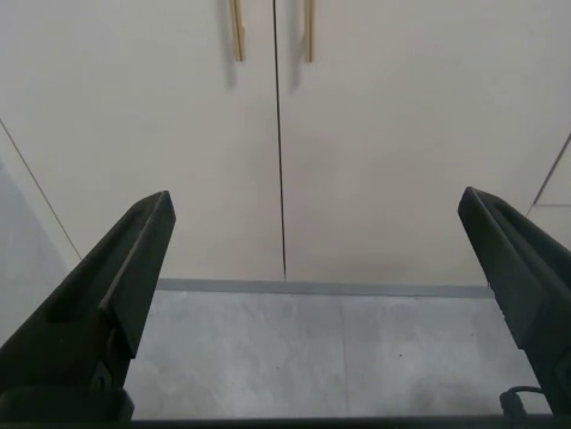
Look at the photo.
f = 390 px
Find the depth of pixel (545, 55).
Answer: About 17.9 in.
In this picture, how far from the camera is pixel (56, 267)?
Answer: About 28.8 in.
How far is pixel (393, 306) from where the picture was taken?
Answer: About 33.4 in.
